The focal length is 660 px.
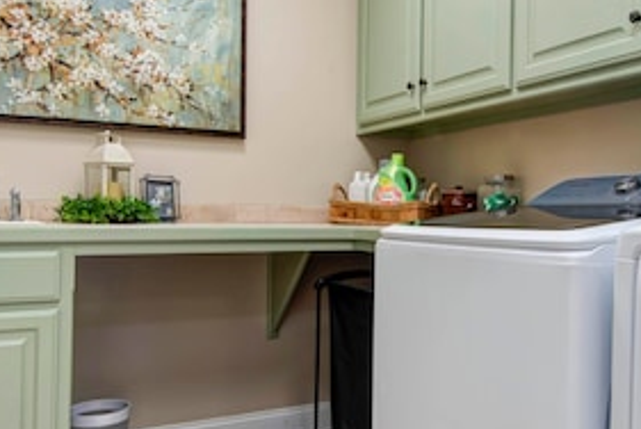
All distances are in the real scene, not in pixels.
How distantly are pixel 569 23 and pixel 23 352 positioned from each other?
1739mm

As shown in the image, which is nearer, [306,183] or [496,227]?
[496,227]

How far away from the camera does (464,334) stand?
48.2 inches

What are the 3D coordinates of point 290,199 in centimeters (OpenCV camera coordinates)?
(-11, -6, 283)

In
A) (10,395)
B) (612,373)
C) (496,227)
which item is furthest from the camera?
(10,395)

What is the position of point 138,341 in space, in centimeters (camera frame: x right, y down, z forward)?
(-68, 48, 261)

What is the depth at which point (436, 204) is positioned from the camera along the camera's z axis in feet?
8.32

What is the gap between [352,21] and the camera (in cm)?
294

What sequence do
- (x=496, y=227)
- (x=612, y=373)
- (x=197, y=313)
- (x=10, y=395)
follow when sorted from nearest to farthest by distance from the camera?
(x=612, y=373) → (x=496, y=227) → (x=10, y=395) → (x=197, y=313)

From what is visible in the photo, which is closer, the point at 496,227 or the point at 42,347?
the point at 496,227

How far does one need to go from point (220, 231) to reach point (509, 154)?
43.9 inches

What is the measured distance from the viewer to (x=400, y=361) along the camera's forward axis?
4.76 feet

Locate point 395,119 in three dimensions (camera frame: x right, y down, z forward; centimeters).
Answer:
(31, -38, 264)

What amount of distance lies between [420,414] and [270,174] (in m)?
1.60

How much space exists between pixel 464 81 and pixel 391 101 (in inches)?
19.2

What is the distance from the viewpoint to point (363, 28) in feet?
9.38

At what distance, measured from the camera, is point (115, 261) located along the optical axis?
258 centimetres

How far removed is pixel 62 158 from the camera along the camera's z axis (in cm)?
247

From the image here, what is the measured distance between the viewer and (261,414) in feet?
9.26

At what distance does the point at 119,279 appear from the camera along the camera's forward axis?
2.58 meters

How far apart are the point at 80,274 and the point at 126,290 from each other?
17 centimetres

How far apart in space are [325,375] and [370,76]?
1.33 metres

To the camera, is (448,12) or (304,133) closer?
(448,12)
